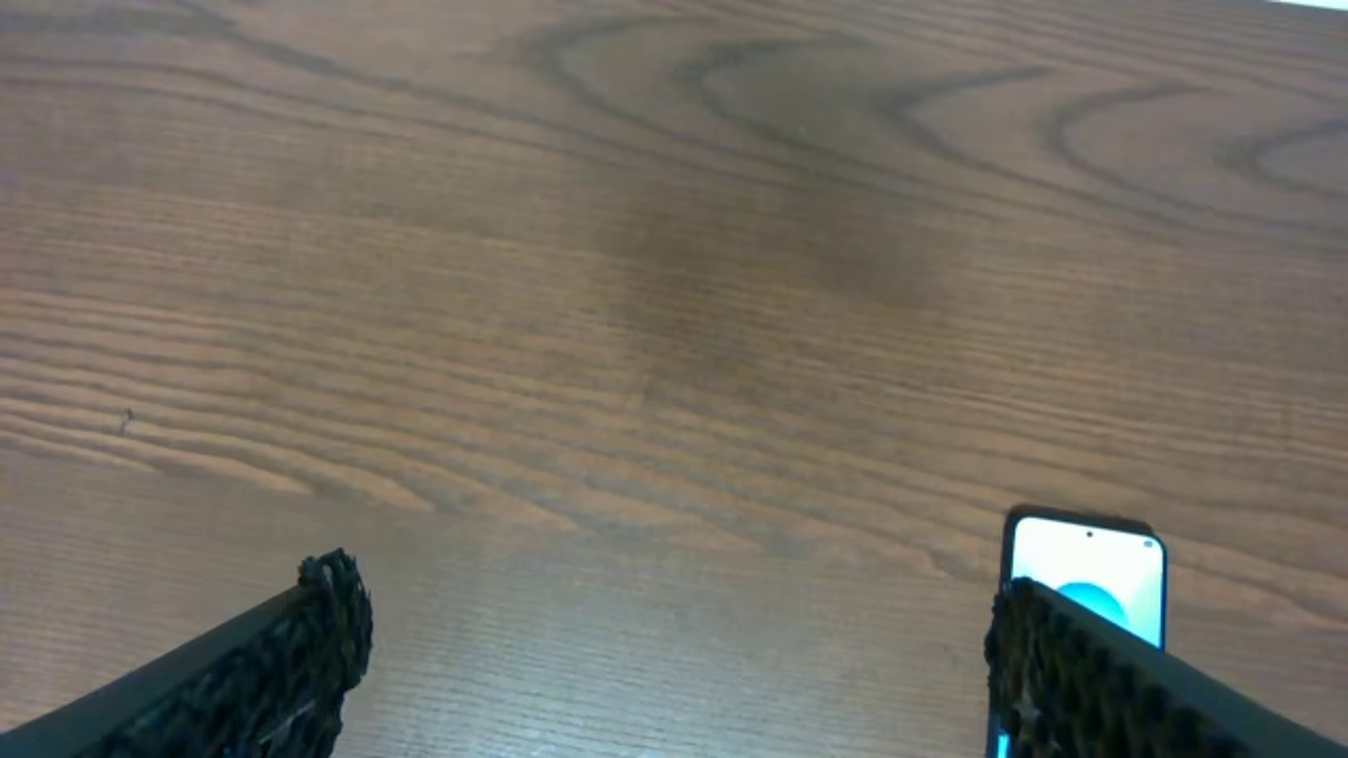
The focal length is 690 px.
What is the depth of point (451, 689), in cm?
31.4
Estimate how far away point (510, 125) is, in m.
0.371
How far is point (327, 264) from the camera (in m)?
0.353
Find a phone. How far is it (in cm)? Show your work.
Position in the image: (1087, 554)
Edge pixels: (1006, 524), (1165, 591)
Apparent size = √((1165 − 1006)² + (591 − 524)²) = 173 px
True size ≈ 7.8 cm
Depth = focal length × true size ÷ apparent size = 690 × 7.8 ÷ 173 = 31.1 cm
